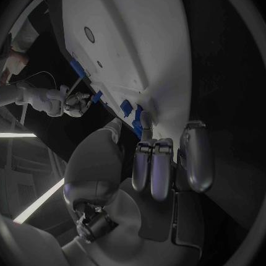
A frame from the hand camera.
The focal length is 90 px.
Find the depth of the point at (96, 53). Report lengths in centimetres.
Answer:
10.1
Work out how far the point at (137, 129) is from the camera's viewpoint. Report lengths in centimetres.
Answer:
24.9
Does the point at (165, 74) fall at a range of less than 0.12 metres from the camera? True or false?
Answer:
True.
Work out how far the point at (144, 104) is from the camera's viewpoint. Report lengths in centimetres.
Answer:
12.4
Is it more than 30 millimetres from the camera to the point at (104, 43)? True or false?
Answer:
True.
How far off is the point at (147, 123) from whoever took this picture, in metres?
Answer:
0.131
